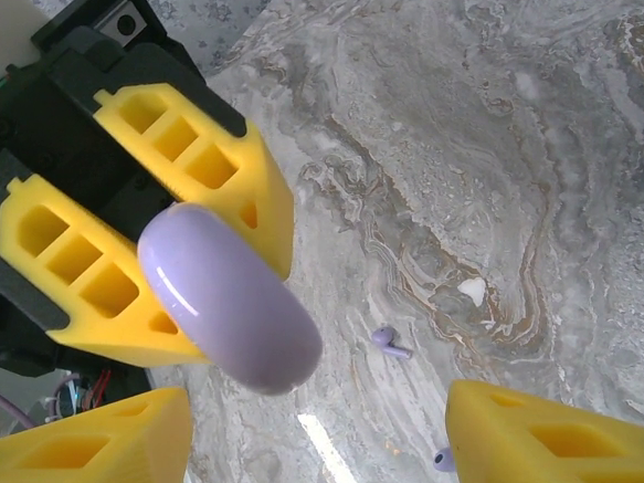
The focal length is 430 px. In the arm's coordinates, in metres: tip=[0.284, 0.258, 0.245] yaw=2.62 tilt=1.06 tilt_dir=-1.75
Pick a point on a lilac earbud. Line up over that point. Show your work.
Lilac earbud: at (383, 336)
Where the gripper would land: (508, 454)
Error right in the picture ≈ -0.069 m
Error up in the picture ≈ 0.085 m
Picture right, in the arm's axes = (cos(yaw), sin(yaw)) = (cos(2.62), sin(2.62)) = (-0.867, 0.498)
Picture up, in the arm's axes = (-sin(yaw), cos(yaw)) = (-0.498, -0.867)
Move = error right × picture right + error up × picture up = -0.069 × (-0.867, 0.498) + 0.085 × (-0.498, -0.867) = (0.017, -0.108) m
Goal = tip + move = (0.284, 0.258) + (0.017, -0.108) = (0.301, 0.150) m
Length of the move = √(0.017² + (-0.108)²) = 0.109 m
Lined up before the move (within 0.02 m)? 0.109 ≥ 0.02, so no
